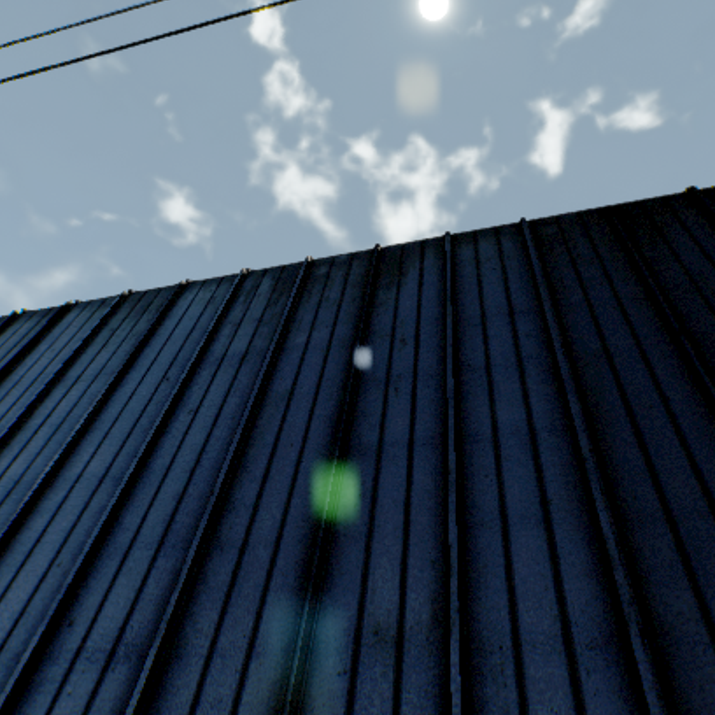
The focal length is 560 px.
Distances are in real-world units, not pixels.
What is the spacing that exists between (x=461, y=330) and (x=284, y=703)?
16.5ft

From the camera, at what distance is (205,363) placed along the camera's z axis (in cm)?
957

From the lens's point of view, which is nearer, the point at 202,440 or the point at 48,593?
the point at 48,593

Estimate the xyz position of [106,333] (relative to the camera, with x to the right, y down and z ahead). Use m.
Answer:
(-4.98, -0.53, 11.40)

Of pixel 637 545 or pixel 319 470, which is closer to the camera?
pixel 637 545

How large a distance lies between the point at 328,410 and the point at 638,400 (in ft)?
12.7

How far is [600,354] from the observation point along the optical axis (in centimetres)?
716

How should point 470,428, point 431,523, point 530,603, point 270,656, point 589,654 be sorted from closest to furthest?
point 589,654 → point 530,603 → point 270,656 → point 431,523 → point 470,428

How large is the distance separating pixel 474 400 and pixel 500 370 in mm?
612

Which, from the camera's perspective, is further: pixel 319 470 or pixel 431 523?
pixel 319 470

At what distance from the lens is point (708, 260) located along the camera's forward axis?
792 centimetres

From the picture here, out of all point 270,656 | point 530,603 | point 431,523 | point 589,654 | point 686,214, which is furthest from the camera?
point 686,214

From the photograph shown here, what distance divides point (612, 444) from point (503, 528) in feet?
5.04

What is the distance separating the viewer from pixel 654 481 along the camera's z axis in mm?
5697

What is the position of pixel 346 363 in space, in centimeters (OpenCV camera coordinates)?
(-16, 5, 850)

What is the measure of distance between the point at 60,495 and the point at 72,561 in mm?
1292

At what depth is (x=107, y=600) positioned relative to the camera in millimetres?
6585

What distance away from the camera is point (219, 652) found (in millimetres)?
5759

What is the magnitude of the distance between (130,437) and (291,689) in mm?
4719

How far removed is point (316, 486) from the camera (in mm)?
6917

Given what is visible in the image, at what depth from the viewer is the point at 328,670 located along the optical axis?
5.34 meters

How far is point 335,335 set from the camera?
9134 mm

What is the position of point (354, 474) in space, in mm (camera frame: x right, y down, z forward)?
(-17, 1331, 6883)
